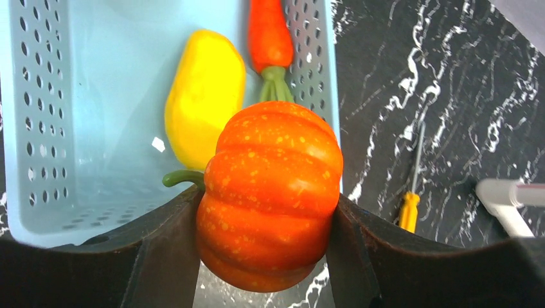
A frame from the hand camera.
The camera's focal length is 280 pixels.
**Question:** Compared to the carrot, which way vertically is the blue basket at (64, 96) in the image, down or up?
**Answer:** Down

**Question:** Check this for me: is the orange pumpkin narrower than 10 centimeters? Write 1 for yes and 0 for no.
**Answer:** 1

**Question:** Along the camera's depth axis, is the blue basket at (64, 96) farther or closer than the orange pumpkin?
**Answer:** Farther

